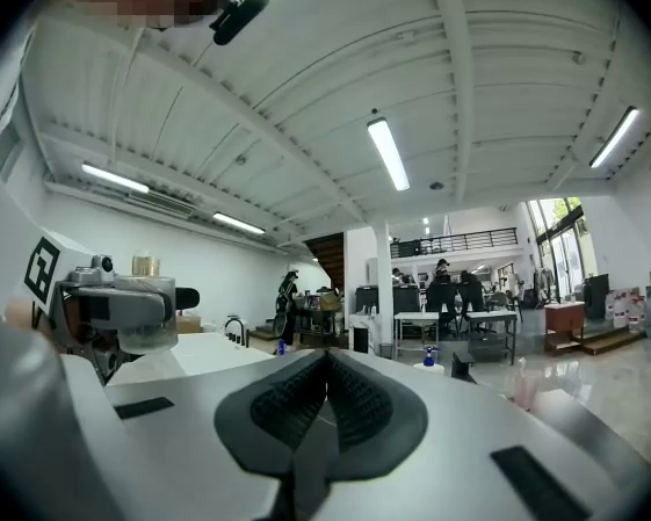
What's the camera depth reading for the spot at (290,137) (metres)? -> 1.97
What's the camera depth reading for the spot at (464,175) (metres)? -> 2.11
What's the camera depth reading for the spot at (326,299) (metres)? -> 4.19
